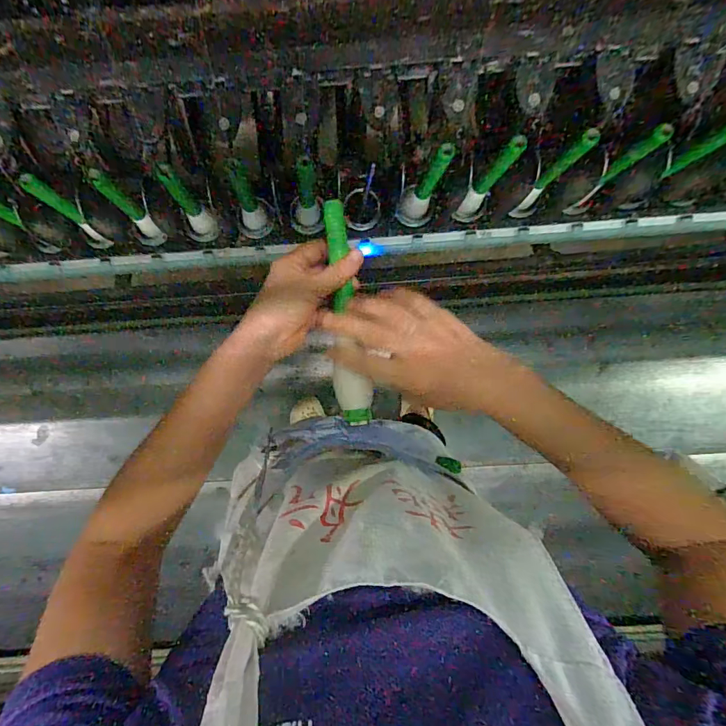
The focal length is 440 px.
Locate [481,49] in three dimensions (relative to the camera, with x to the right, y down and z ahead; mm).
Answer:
(100, -276, 431)

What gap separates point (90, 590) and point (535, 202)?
624 mm

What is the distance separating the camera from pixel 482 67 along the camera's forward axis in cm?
43.9

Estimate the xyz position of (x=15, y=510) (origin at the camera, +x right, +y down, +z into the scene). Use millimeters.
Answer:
(-1067, 452, 1205)

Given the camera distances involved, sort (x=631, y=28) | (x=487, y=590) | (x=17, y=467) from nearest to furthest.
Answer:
(x=487, y=590) → (x=631, y=28) → (x=17, y=467)

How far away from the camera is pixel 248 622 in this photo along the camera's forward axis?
22.3 cm

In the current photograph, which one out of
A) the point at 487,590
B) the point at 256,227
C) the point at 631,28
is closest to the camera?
the point at 487,590

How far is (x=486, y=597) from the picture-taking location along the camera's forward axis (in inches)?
9.86

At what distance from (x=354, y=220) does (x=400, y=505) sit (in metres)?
0.42

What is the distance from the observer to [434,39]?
428 millimetres

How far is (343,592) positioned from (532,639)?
3.87 inches

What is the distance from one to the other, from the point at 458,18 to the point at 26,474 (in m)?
1.51

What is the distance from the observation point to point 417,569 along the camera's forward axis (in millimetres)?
255

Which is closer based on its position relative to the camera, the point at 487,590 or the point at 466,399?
the point at 487,590

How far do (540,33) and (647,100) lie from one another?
0.13m

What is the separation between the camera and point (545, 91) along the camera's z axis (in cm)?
45.1

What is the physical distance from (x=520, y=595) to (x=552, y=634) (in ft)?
0.08

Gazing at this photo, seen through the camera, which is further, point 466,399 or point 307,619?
point 466,399

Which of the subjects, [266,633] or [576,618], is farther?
[576,618]

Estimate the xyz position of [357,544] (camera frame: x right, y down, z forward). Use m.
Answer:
(-0.006, 0.115, 0.274)

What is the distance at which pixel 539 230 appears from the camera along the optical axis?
63.2 centimetres

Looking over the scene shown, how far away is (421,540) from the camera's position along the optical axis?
0.937ft

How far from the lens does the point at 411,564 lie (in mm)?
259
